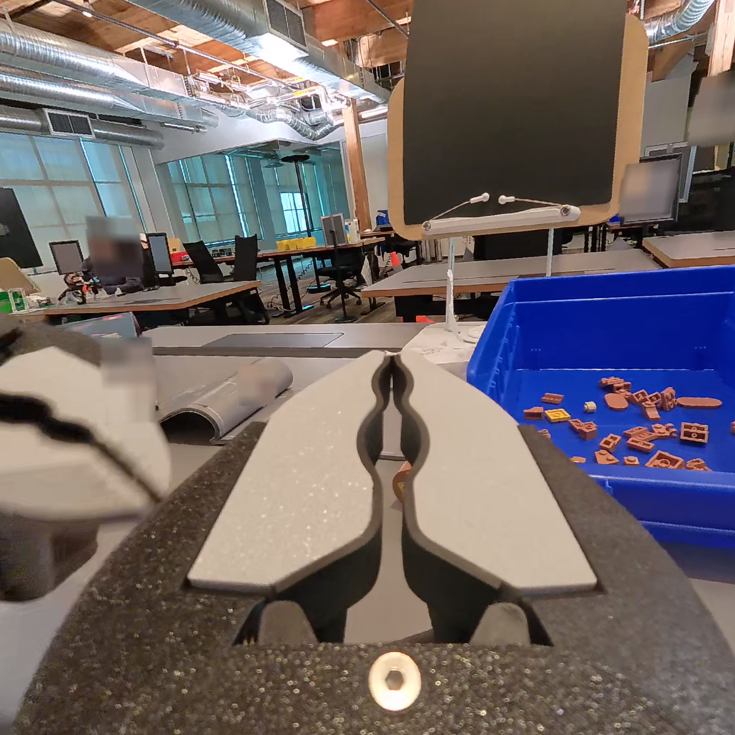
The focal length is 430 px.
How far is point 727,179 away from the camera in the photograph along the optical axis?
191.8cm

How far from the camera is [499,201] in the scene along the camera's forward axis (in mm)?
586

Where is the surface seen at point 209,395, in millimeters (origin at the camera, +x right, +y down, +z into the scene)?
(-152, 30, 429)

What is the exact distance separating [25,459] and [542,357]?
1.477 ft

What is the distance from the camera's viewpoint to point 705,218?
2284 mm

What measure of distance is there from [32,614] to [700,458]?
0.424 metres

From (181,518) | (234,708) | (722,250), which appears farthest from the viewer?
(722,250)

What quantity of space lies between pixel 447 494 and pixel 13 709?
0.243 meters

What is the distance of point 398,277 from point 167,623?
2238 mm

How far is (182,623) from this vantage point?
58 mm

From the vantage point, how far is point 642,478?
0.640ft

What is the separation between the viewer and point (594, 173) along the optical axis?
521 mm

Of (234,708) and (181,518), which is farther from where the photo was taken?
(181,518)

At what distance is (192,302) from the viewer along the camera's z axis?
2499 millimetres

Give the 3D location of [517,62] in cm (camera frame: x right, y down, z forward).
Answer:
(19.9, -39.5, 56.5)

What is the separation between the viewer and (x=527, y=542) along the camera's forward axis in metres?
0.068

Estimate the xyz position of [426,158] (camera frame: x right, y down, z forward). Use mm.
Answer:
(90, -303, 637)

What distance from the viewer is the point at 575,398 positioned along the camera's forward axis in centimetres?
39.0

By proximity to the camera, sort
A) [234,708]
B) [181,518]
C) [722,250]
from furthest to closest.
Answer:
[722,250]
[181,518]
[234,708]

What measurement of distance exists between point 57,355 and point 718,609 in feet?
0.978
